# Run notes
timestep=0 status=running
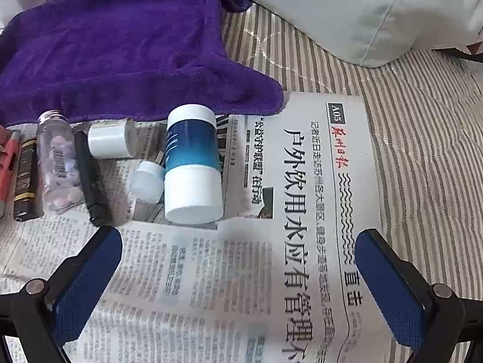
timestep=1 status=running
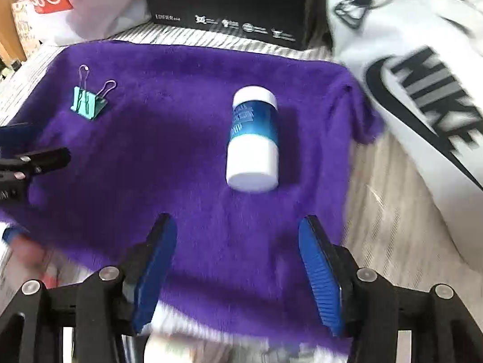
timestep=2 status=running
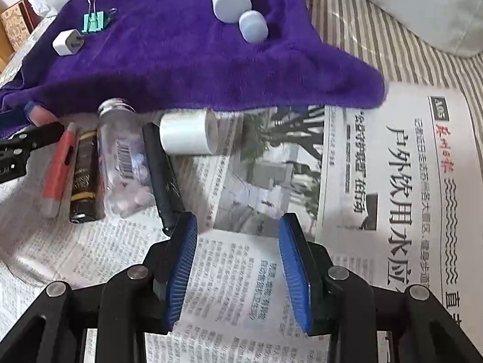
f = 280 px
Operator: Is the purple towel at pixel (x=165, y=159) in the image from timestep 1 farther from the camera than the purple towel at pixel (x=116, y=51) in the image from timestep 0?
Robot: no
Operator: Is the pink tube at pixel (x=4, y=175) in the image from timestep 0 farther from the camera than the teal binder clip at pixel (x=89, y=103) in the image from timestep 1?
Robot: no
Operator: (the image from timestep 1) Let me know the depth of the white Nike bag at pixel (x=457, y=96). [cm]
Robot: 13.7
